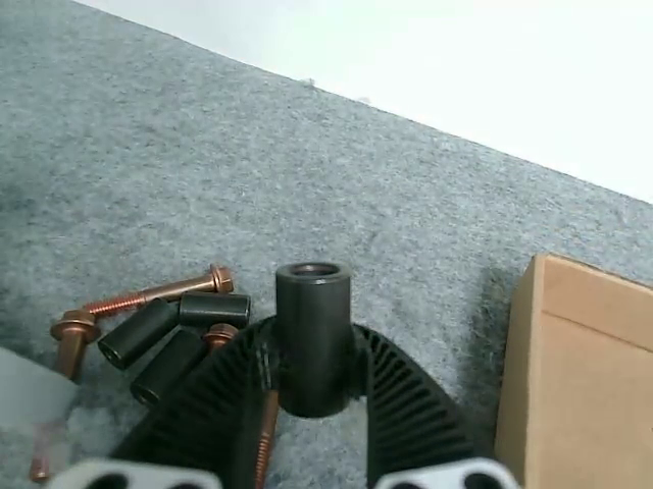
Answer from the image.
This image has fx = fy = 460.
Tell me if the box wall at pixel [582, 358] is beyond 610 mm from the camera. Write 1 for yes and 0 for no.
0
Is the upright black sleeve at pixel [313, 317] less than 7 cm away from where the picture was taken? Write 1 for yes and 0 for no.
0
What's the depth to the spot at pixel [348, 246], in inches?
Roughly 12 in from the viewpoint.
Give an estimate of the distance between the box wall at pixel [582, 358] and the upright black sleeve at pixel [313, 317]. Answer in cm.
Close to 21 cm.
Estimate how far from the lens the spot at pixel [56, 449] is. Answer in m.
Approximately 0.18 m.
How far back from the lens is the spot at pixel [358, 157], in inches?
The camera is 15 in from the spot at pixel [358, 157].
